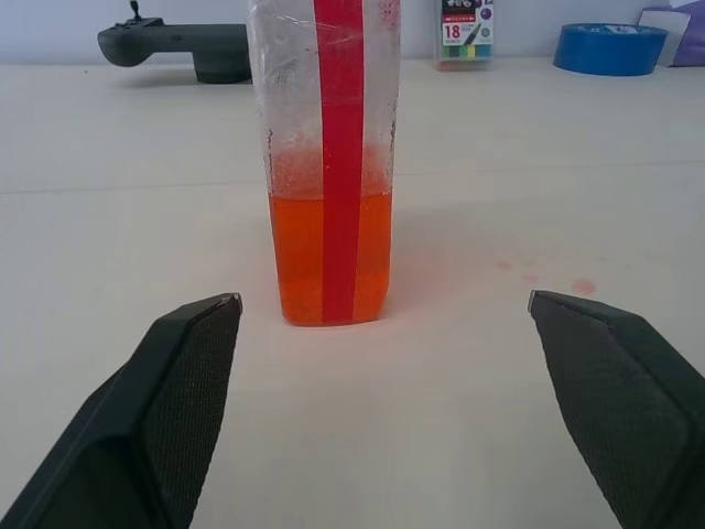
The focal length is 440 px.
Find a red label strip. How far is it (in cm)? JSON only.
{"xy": [338, 17], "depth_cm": 11.9}
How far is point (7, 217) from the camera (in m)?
0.236
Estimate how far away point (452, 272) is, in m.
0.193
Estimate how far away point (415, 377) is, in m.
0.145
